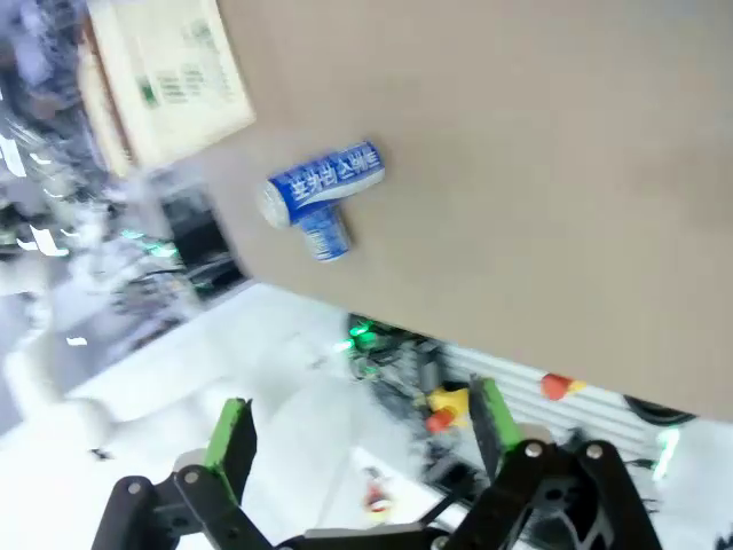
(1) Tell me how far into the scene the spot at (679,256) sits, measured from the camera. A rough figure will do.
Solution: Approximately 24 centimeters
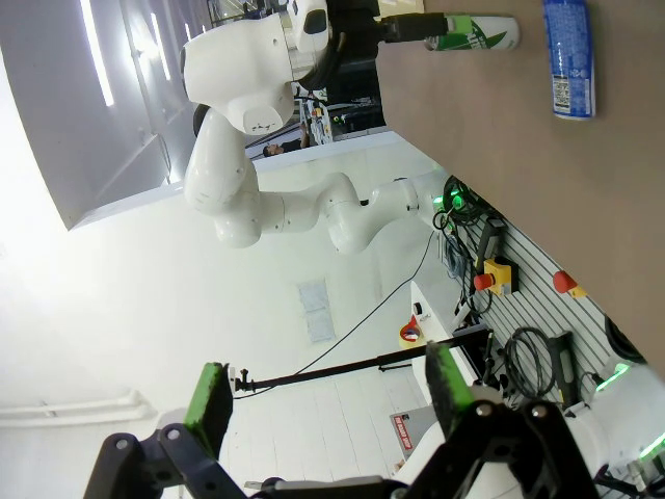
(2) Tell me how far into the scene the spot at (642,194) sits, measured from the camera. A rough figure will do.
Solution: Approximately 29 centimeters
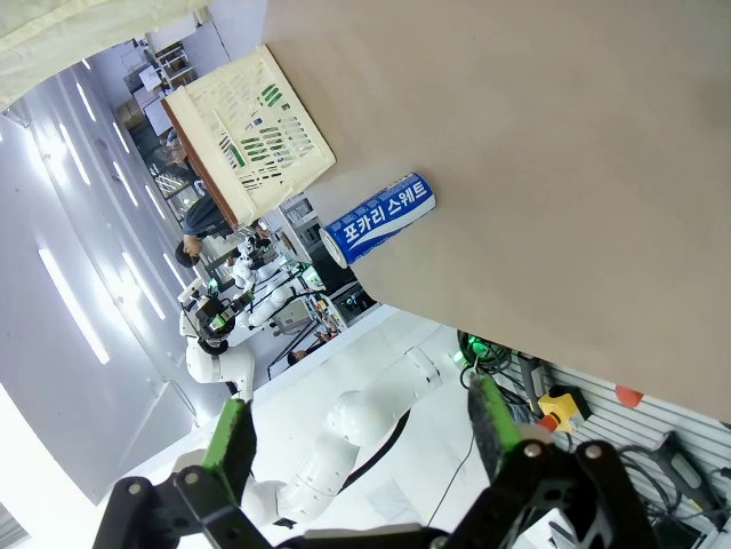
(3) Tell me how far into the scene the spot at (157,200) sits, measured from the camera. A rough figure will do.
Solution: Approximately 623 centimeters
